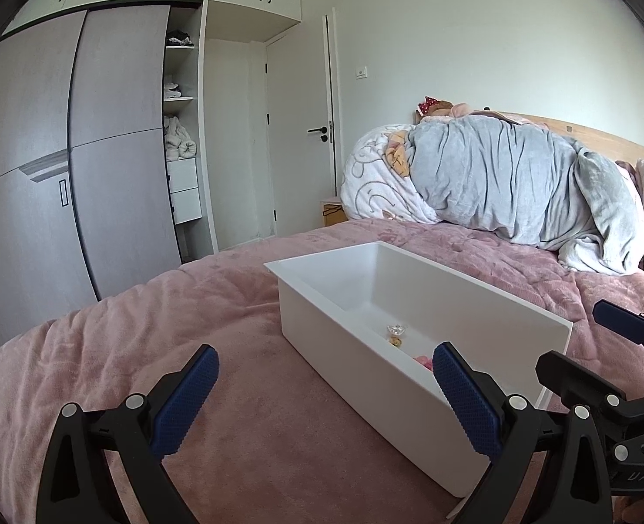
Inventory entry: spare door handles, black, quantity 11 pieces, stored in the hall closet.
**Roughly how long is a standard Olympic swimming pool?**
An Olympic swimming pool is 50 metres long.

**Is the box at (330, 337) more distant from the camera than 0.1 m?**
Yes

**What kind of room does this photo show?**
A bedroom

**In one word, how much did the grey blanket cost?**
Unknown

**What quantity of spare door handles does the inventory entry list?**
11 pieces

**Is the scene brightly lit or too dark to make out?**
Brightly lit

